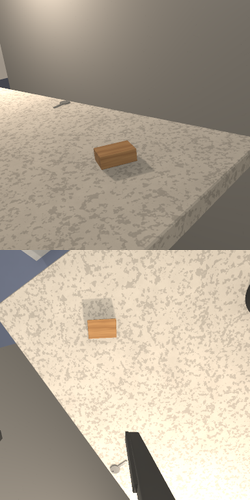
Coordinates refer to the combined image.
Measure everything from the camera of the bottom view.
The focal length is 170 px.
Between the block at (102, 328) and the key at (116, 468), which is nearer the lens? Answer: That would be the block.
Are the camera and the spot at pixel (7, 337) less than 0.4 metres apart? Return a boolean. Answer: False
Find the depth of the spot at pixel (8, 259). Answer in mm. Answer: 893 millimetres from the camera.
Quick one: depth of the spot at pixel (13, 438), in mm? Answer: Roughly 607 millimetres.
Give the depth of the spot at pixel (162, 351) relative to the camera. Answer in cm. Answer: Approximately 38.5 centimetres.
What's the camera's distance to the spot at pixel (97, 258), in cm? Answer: Close to 31.7 centimetres.
